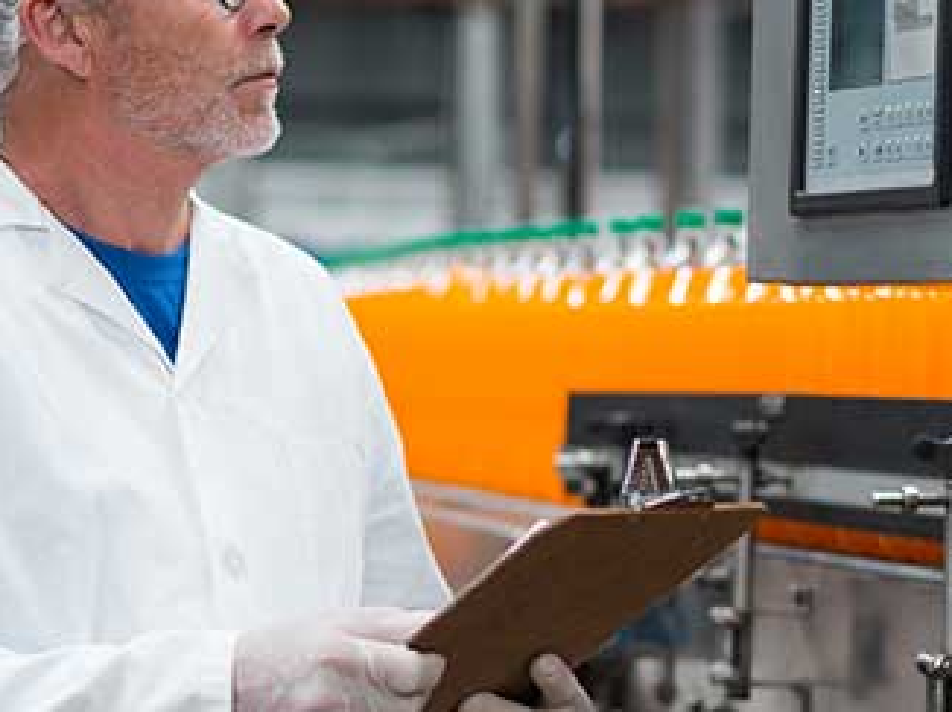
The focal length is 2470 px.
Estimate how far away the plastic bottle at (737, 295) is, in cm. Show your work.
Endpoints: (739, 210), (743, 391)
Real span ~ 19.6 cm
Span in pixels = sqrt((743 - 739)**2 + (391 - 210)**2) = 181 px
Depth = focal length * real span / span in pixels = 2470 * 19.6 / 181 = 267.5 cm
